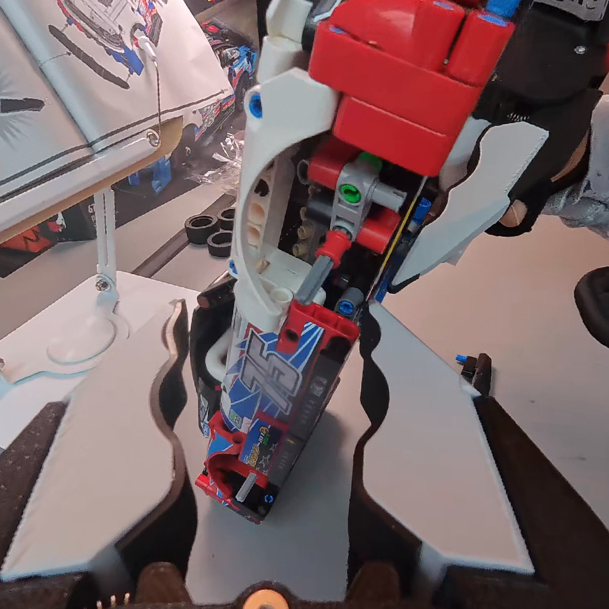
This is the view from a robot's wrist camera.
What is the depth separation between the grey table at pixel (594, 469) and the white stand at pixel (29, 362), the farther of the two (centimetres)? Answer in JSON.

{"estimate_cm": 8.9}

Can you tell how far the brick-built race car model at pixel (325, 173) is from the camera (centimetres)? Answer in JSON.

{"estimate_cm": 12.0}

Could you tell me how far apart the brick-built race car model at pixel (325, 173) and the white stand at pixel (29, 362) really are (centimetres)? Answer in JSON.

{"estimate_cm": 36.7}

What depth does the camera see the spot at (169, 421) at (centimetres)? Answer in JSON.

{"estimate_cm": 9.1}

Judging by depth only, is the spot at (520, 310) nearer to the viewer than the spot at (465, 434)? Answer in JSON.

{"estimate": false}

